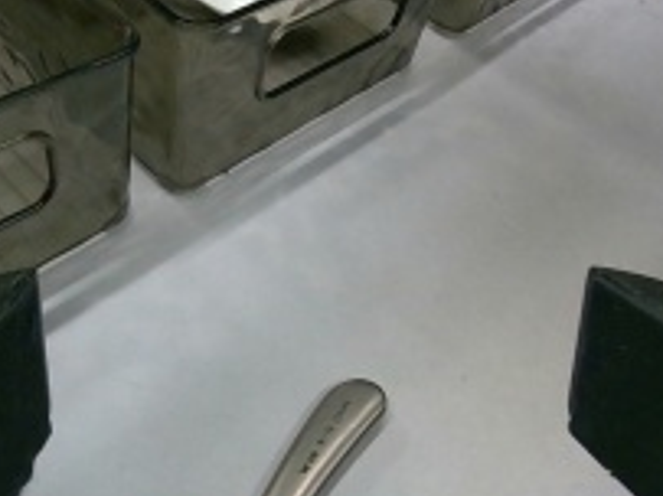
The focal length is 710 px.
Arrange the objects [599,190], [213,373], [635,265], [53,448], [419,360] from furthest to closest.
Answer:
[599,190] → [635,265] → [419,360] → [213,373] → [53,448]

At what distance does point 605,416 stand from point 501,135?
0.822 ft

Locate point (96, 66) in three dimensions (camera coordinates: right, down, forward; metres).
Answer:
(-0.065, -0.050, 0.189)

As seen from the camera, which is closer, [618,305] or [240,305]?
[618,305]

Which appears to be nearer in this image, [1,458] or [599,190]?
[1,458]

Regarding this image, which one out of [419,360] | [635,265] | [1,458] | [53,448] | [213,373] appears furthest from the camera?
[635,265]

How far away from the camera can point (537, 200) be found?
308mm

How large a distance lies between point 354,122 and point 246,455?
161mm

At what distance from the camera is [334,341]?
24.2cm

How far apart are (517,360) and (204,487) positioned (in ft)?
0.39

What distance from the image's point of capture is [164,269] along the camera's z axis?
0.801ft

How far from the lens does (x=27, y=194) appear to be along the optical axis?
0.810 ft

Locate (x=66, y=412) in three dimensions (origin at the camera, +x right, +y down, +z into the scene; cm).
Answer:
(-7.9, 5.0, 20.4)

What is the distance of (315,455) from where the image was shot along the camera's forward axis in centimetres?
21.2

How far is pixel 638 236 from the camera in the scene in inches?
12.16

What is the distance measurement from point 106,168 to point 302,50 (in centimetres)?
14.1

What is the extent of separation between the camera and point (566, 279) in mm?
284

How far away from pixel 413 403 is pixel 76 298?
116 millimetres

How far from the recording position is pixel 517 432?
23.7 cm

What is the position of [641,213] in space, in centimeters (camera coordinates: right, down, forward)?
(13.1, -1.5, 31.8)

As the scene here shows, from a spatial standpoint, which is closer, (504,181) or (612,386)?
(612,386)

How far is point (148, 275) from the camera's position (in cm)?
24.1
